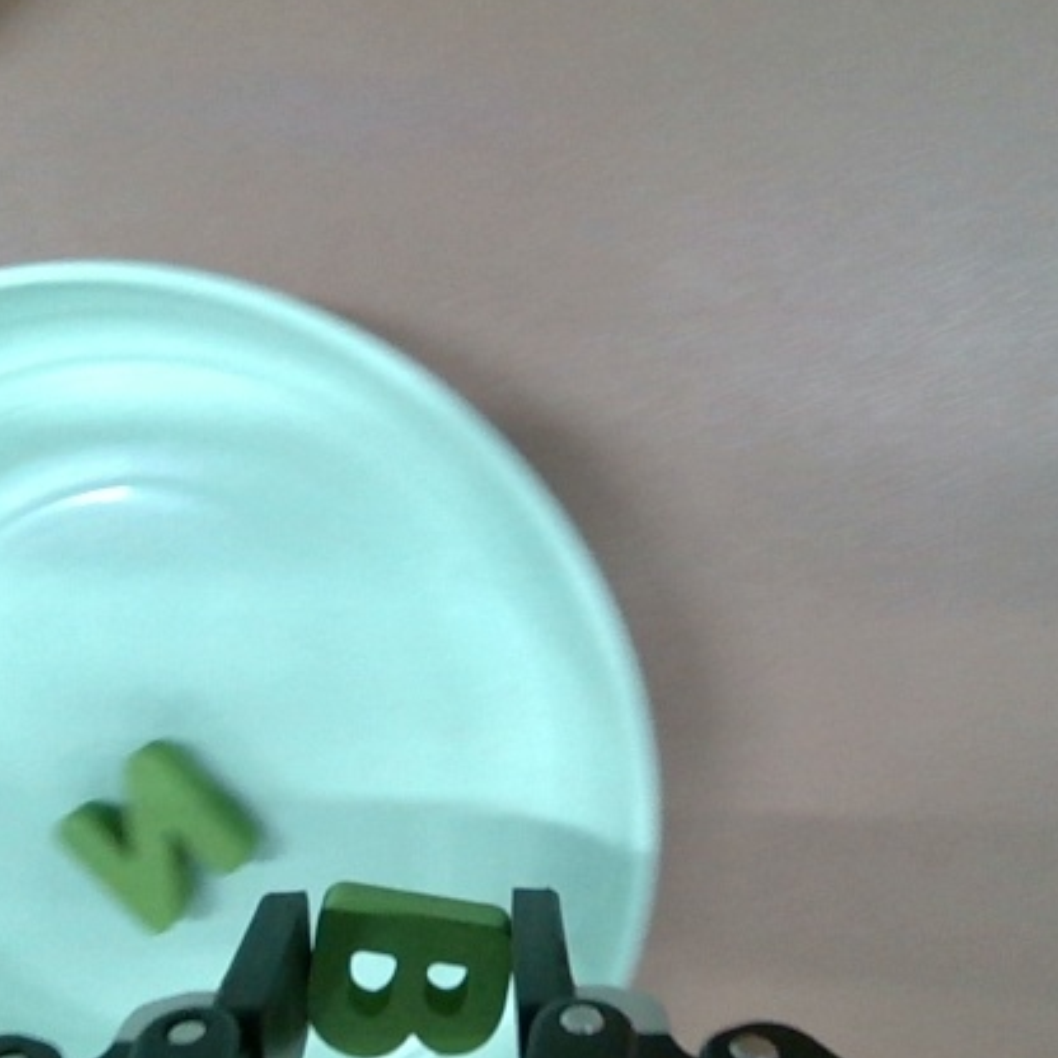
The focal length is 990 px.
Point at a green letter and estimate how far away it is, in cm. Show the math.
Position in the image: (425, 932)
Edge pixels: (398, 1046), (421, 896)
Size in pixels = √((421 - 398)² + (1046 - 896)²) = 152 px
True size ≈ 2.2 cm
Depth = focal length × true size / size in pixels = 990 × 2.2 / 152 = 14.3 cm
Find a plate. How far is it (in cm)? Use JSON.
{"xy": [97, 507], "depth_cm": 19.4}
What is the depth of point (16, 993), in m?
0.214
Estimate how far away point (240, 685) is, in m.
0.199
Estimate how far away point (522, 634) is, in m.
0.186
